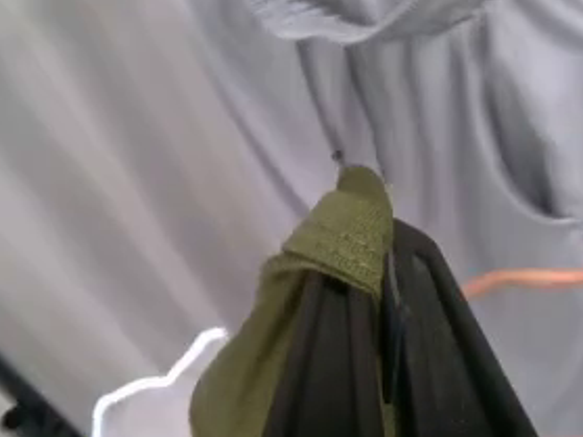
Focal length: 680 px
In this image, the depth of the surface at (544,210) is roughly 50.8 cm.
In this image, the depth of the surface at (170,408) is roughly 145.0 cm.
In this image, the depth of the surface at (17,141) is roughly 108.0 cm.
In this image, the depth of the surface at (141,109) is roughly 114.2 cm.
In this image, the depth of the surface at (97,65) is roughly 107.2 cm.
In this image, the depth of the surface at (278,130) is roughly 59.5 cm.
